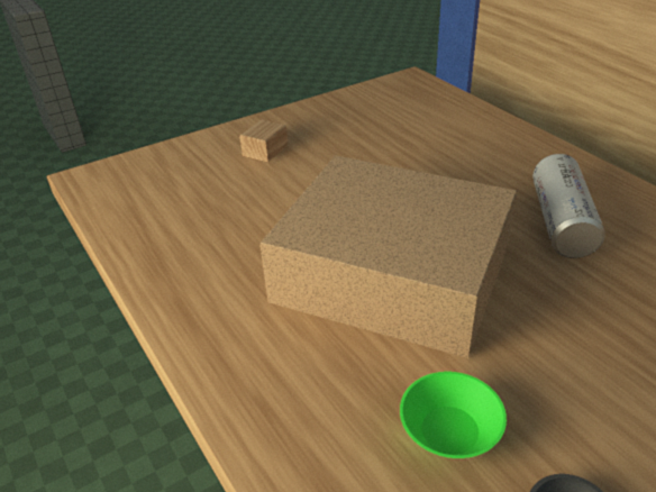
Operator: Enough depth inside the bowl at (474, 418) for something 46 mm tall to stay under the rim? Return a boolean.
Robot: false
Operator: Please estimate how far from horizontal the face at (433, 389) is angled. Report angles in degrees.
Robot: 54°
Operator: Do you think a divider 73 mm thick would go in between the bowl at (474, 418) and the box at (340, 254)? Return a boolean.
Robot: false
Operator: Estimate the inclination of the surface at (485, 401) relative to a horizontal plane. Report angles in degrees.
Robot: 55°
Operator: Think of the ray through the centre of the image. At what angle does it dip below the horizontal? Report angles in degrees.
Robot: 38°
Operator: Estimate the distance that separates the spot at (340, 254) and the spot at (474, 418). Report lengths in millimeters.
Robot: 176 mm
